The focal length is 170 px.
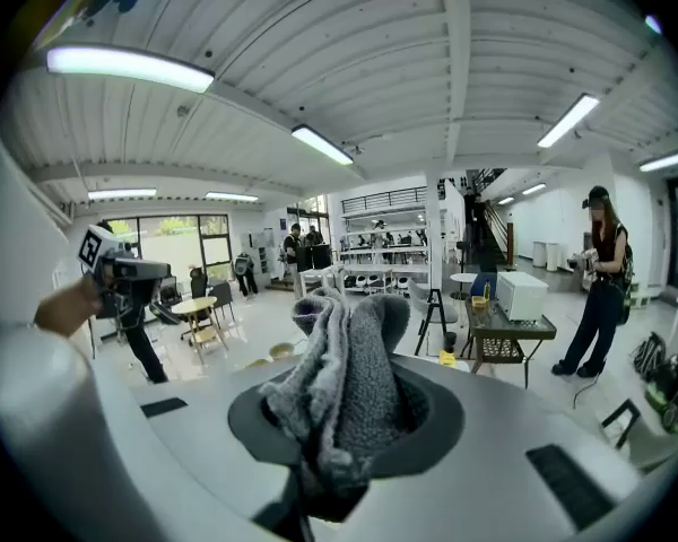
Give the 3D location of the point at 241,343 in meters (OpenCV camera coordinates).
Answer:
(-1.508, 1.124, 2.350)

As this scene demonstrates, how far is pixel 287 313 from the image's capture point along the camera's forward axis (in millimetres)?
3438

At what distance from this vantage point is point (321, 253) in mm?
3427

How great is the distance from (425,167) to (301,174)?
111.68 inches

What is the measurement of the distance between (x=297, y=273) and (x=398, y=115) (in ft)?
10.877

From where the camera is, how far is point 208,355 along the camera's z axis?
6.616 ft

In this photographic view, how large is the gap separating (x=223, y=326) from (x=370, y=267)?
333.2cm

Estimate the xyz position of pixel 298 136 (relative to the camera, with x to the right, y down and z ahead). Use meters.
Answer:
(-0.484, -1.565, 1.654)

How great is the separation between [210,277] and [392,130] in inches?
224.69

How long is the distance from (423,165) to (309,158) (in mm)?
2461

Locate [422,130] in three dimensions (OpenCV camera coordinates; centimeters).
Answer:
(130.5, -224.9, 207.1)

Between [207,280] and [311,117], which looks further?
[207,280]

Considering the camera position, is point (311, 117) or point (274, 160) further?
point (274, 160)

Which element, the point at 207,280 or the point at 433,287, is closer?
the point at 207,280

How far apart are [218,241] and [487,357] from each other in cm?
632.9

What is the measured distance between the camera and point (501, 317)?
3.147ft

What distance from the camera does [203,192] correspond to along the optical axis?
3454 mm

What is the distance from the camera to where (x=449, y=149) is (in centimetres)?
238.2

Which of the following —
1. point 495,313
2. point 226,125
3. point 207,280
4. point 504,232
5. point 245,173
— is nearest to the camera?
point 495,313

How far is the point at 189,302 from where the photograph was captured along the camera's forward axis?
1986 mm

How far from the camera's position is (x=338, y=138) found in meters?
2.339

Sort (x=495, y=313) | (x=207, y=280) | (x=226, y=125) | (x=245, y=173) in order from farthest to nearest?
(x=245, y=173), (x=207, y=280), (x=226, y=125), (x=495, y=313)

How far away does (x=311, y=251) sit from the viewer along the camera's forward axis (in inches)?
134.82
